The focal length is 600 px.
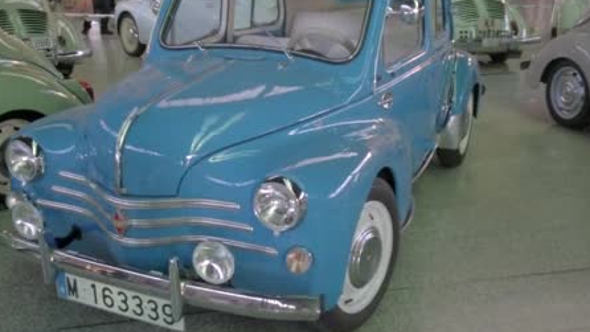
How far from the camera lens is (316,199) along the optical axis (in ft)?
6.91

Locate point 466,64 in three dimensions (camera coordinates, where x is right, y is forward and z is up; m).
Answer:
(1.26, 4.43, 0.75)

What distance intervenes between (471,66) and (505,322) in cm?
230

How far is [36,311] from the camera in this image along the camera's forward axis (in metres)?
2.80

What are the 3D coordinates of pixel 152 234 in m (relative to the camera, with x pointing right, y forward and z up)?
(-0.54, 2.28, -0.26)

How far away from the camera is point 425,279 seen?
309cm

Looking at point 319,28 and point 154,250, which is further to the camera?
point 319,28

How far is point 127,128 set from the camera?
2.34 m

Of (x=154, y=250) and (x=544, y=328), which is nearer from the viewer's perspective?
(x=154, y=250)

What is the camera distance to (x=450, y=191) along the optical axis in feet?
14.0

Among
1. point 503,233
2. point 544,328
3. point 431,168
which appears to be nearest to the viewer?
point 544,328

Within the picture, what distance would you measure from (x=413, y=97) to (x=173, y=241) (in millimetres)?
1632

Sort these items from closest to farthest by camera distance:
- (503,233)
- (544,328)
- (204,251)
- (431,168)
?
(204,251) < (544,328) < (503,233) < (431,168)

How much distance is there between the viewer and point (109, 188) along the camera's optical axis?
7.71ft

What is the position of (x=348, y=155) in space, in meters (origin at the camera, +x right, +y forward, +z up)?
(0.21, 2.32, 0.04)

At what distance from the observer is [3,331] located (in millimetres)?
2651

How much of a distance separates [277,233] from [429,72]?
1796 mm

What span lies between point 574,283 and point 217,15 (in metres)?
2.34

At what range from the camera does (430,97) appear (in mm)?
3585

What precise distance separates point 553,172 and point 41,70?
379 cm

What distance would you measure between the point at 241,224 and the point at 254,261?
14cm

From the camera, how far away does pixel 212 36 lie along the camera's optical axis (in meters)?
3.24
